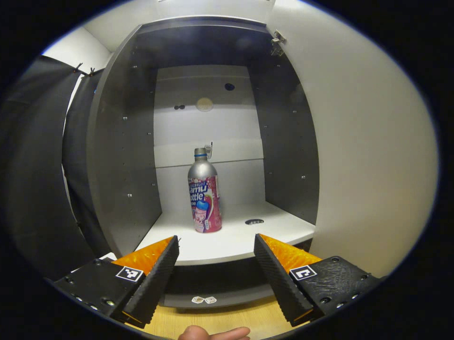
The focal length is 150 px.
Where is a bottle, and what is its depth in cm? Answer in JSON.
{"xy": [203, 177], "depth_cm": 27.9}
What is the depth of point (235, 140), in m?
0.458
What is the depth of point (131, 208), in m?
0.237
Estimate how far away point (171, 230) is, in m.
0.304
